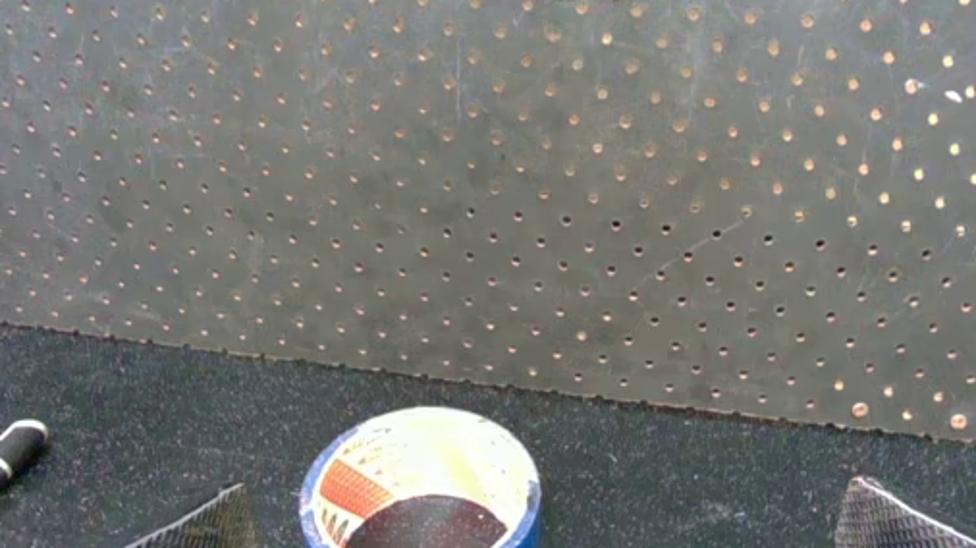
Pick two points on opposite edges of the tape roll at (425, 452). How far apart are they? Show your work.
Physical span ≈ 8.5 cm
Edges: (301, 522), (537, 522)
Span in pixels = 537 − 301 = 236 px
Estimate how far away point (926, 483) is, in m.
0.320
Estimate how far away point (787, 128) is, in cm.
30.2
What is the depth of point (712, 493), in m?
0.312
